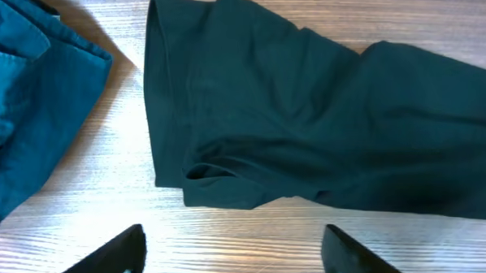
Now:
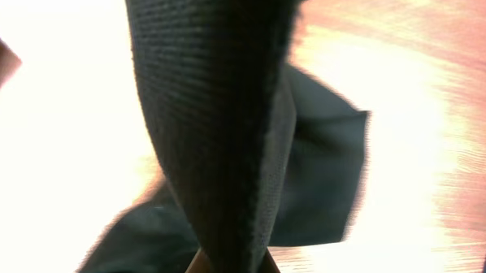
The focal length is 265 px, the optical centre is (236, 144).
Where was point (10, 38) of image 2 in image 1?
[126, 48]
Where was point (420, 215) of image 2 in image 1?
out of view
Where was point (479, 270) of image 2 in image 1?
out of view
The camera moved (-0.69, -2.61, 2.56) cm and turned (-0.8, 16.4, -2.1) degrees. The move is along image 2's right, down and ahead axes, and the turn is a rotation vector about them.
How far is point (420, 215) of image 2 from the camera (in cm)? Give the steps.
Match in image 1: out of view, so can't triangulate
Estimated depth ≈ 38.5 cm
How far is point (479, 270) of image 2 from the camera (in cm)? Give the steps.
Match in image 1: out of view, so can't triangulate
Estimated depth ≈ 45.2 cm
